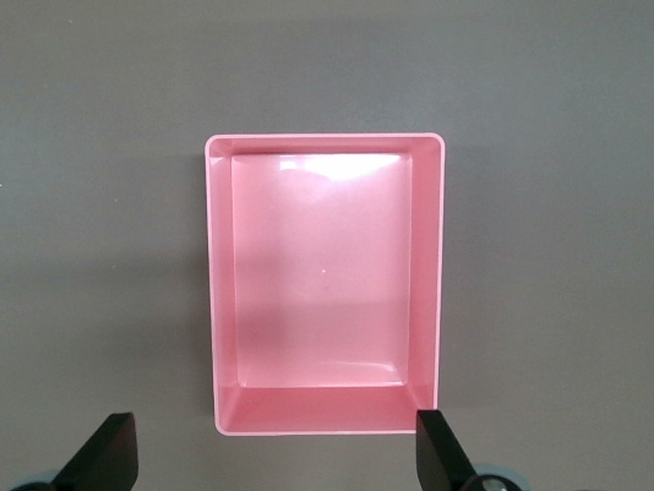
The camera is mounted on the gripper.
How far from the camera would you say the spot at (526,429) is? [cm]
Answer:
62.8
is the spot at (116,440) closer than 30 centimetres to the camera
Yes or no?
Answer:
yes
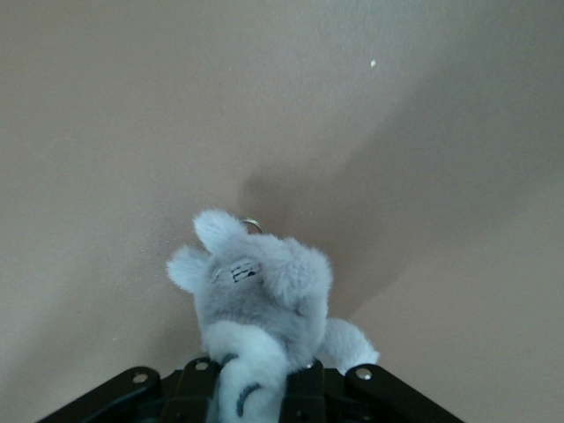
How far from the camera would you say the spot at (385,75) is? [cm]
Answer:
18.6
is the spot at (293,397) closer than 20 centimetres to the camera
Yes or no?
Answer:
yes
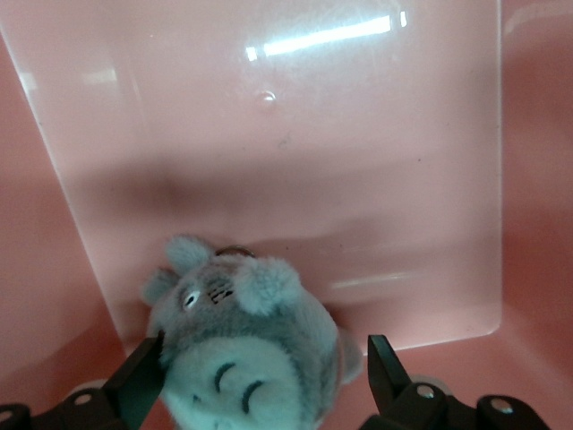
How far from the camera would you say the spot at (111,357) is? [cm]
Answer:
19.1
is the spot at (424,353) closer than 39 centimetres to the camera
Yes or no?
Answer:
yes
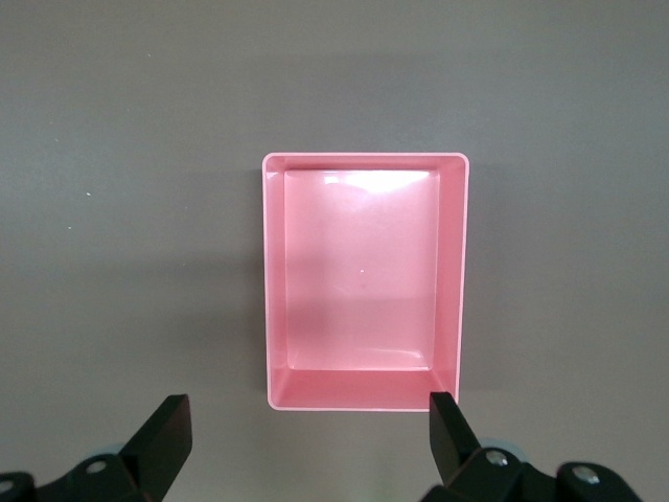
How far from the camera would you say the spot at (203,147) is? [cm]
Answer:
56.9
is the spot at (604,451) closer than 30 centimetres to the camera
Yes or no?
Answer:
no
